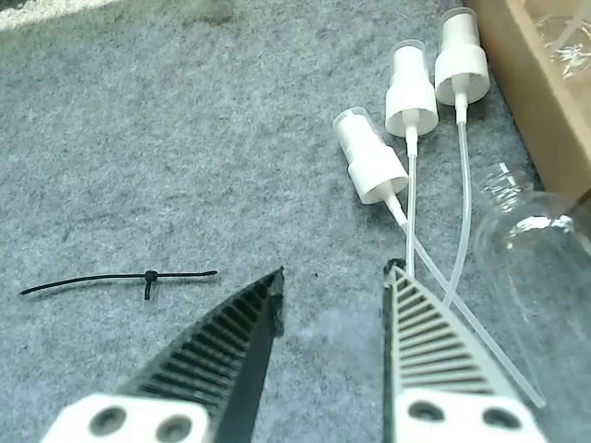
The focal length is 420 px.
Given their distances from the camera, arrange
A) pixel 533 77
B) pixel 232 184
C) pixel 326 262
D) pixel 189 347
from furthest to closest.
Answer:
pixel 232 184 > pixel 326 262 > pixel 533 77 > pixel 189 347

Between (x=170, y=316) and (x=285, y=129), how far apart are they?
0.109 meters

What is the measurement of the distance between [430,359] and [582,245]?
0.322 ft

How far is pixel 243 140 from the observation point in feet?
0.720

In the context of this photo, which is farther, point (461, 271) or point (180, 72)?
point (180, 72)

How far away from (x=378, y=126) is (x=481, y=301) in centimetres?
9.2

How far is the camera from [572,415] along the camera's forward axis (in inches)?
5.96

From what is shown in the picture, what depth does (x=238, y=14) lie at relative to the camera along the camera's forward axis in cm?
24.6

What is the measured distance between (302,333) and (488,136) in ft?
0.400

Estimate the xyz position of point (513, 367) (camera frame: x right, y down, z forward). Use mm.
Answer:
(84, 56, 160)

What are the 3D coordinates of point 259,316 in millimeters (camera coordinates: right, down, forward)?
(-10, 26, 114)

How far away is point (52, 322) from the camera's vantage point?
0.705 ft

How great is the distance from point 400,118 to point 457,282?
7.5cm

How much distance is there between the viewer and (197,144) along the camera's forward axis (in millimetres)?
226

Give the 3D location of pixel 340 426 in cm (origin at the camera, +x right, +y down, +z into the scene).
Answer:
(1.8, 8.3, 16.9)

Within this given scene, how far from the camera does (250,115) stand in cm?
22.3

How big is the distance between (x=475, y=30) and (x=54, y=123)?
239 mm

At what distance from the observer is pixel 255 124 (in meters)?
0.221

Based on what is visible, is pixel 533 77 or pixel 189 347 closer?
pixel 189 347

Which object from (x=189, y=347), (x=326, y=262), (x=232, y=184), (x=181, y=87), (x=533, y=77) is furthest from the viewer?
(x=181, y=87)

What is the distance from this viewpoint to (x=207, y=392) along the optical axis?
0.084 metres

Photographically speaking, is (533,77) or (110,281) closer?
(533,77)

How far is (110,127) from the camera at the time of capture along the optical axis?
0.244m
